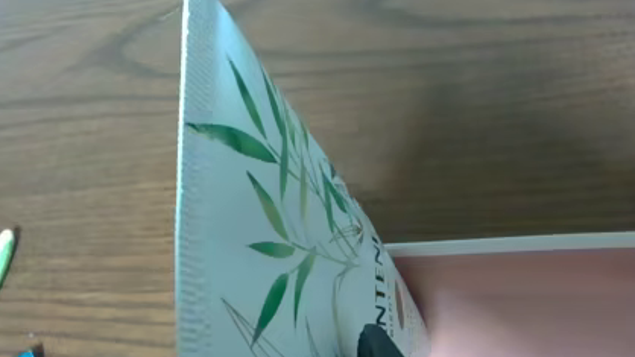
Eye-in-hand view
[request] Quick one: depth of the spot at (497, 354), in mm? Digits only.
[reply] 230
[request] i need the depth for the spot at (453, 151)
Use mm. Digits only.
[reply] 275
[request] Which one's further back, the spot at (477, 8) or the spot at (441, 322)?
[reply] spot at (477, 8)
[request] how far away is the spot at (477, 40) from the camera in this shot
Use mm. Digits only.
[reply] 298
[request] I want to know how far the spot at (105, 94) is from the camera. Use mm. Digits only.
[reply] 356
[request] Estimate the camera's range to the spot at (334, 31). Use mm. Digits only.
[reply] 326
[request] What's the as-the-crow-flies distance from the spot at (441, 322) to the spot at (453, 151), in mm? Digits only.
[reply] 93
